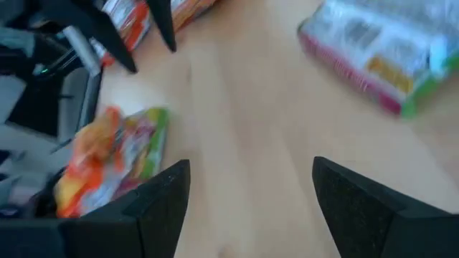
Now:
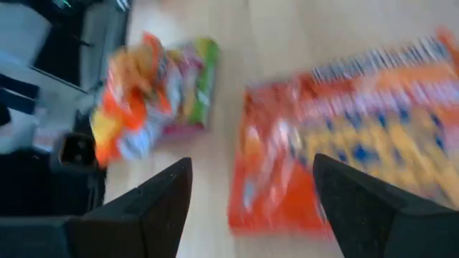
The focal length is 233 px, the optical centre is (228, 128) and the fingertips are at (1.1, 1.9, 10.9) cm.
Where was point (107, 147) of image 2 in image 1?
[69, 207]
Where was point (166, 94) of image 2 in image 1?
[121, 157]
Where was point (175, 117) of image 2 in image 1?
[128, 175]
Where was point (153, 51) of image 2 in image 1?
[113, 123]
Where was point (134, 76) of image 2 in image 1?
[94, 146]
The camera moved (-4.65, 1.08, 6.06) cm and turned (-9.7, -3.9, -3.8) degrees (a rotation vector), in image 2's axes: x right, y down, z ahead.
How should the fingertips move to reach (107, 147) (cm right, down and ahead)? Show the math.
Same point in image 1: (69, 207)
Lens distortion: small, but the shift is too small to rely on once the turn is undone
Depth ≈ 18.1 cm
Right of the camera = (x - centre x) · depth / focal length = (107 - 228) · 18.1 / 233 = -9.4 cm
Down from the camera = (y - centre y) · depth / focal length = (147 - 128) · 18.1 / 233 = 1.5 cm
Offset = (right, down, depth) - fingertips = (-9.4, 1.5, 18.1) - (1.1, 1.9, 10.9) = (-10.5, -0.4, 7.2) cm
Between the fingers? no
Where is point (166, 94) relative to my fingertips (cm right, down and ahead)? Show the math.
Same point in image 1: (121, 157)
Lens distortion: small
Corrected for the turn = (121, 157) rotated by (9.7, 3.9, 3.8) degrees = (140, 111)
Disparity in x = 140 - 166 = -26 px
Pixels from centre = 140 - 228 = -88 px
Depth = (focal length · move right - pixels from centre · move ahead) / disparity = (233 · (-4.65) - (-88) · 6.06) / (-26) = (-1083.45 - (-533.28)) / (-26) = -550.17 / (-26) = 21.2 cm
Right of the camera = (x - centre x) · depth / focal length = (166 - 228) · 21.2 / 233 = -5.6 cm
Down from the camera = (y - centre y) · depth / focal length = (94 - 128) · 21.2 / 233 = -3.1 cm
Offset = (right, down, depth) - fingertips = (-5.6, -3.1, 21.2) - (1.1, 1.9, 10.9) = (-6.7, -5.0, 10.3) cm
Between the fingers? no
